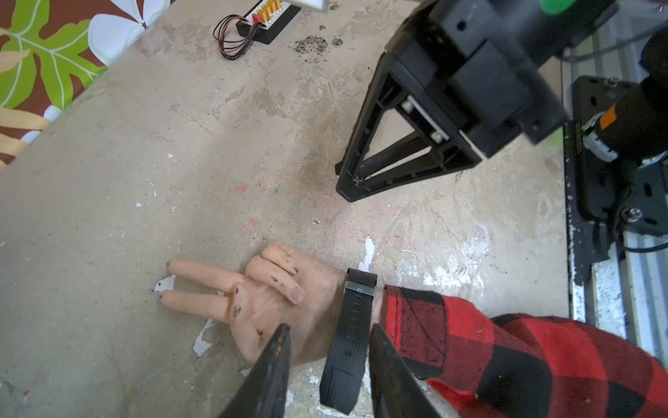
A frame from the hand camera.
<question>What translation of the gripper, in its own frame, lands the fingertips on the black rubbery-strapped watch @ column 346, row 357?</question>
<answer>0.4 in to the right; 1.8 in down; 0.9 in forward</answer>
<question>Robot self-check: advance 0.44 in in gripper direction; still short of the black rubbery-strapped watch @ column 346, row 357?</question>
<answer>Yes</answer>
